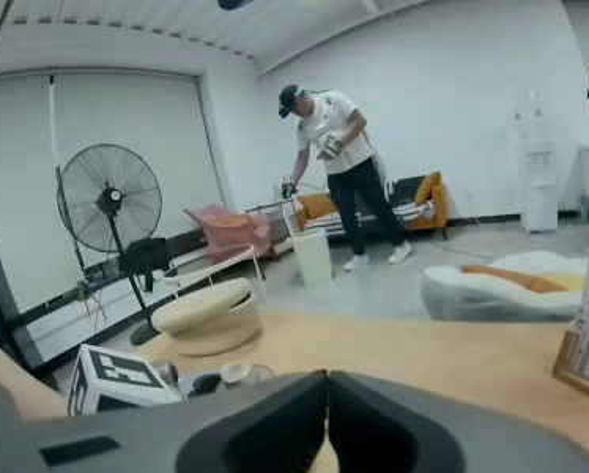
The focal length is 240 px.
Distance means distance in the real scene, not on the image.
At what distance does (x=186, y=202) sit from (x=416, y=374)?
9.781 ft

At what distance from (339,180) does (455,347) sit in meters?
1.74

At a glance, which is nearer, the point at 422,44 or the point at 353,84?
the point at 422,44

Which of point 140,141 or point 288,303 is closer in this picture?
point 288,303

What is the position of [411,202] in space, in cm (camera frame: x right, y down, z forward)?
(128.8, -39.3, 241.4)

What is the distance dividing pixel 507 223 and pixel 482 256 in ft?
3.65

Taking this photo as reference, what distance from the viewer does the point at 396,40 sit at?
7.467 feet

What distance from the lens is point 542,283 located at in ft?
1.54

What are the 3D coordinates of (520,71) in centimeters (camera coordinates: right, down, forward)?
(231.5, -186.2, 157.2)

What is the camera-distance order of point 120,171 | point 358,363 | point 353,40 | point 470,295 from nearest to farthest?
point 358,363, point 470,295, point 120,171, point 353,40

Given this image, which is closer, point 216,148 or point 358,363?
point 358,363

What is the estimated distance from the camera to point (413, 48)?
219.1 centimetres

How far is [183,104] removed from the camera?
2.75 meters

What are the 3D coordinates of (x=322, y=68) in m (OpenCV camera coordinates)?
(0.310, -2.326, 2.921)

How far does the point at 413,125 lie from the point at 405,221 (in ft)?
4.16

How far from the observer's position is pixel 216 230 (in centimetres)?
228.9

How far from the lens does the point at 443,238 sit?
2.10m

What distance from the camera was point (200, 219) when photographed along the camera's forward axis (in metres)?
2.33

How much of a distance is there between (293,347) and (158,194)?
194.2 centimetres

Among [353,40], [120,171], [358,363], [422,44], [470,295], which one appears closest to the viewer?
[358,363]

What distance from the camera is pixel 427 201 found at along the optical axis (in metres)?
2.04

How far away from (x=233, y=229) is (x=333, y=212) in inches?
55.68

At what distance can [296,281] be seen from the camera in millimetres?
2043
